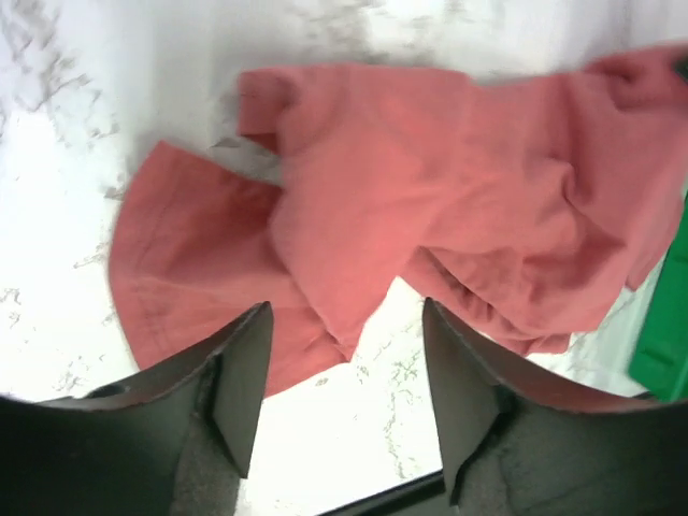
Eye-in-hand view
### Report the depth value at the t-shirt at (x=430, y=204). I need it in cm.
25.3 cm

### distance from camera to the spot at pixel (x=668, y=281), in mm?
493 mm

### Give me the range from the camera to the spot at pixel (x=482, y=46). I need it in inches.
11.4 in

